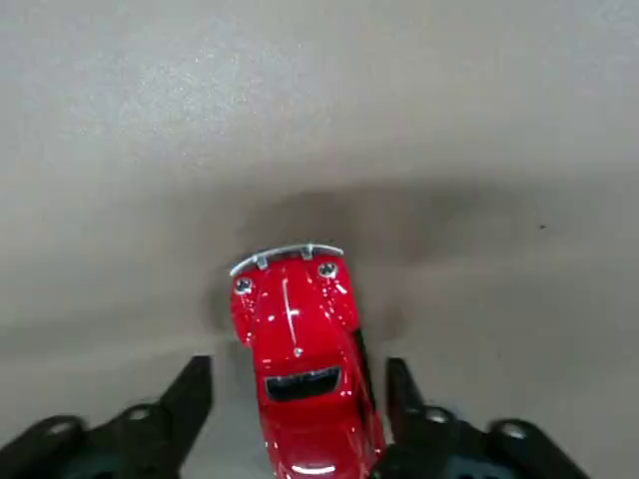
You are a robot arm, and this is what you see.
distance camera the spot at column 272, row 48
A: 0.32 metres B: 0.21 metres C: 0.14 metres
C
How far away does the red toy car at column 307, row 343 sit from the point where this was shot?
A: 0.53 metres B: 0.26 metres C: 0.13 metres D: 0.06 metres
C
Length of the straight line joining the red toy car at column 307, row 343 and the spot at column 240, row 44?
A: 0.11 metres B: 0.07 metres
A
